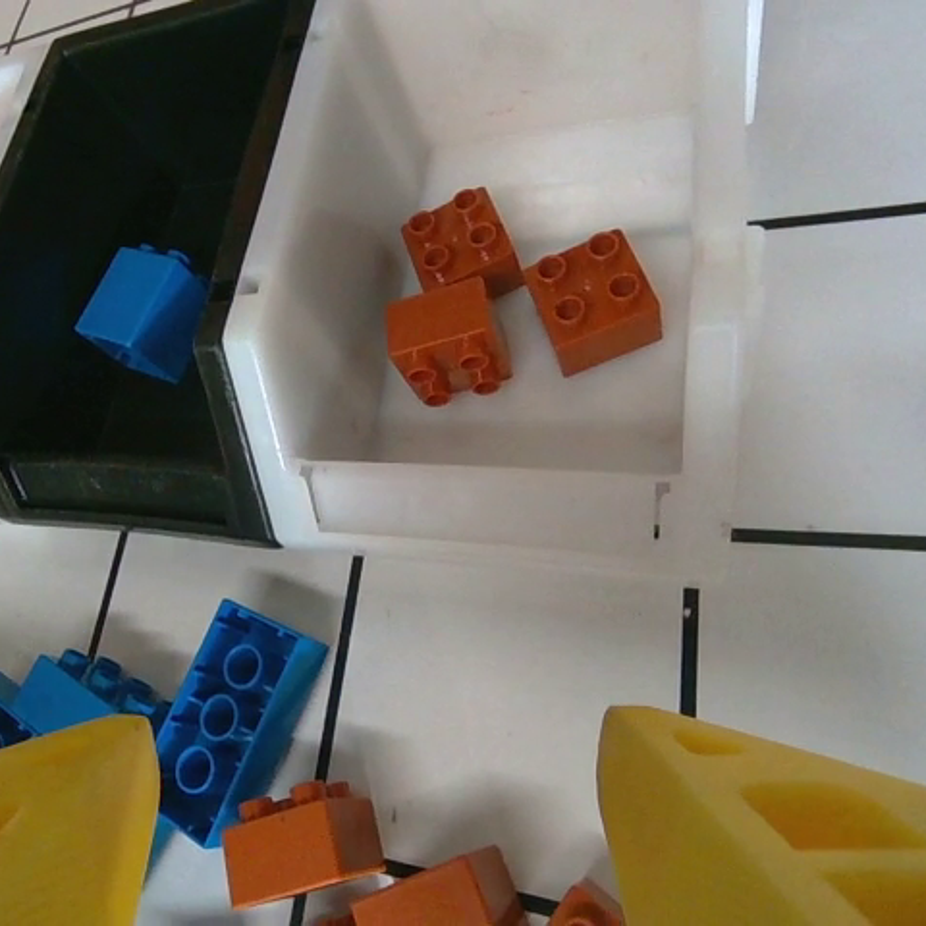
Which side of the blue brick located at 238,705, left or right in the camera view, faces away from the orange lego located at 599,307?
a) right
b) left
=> b
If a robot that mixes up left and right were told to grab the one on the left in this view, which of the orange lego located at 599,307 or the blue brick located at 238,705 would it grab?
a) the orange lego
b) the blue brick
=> a
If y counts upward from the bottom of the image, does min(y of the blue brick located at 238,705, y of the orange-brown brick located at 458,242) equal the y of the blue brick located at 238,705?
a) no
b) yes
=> b
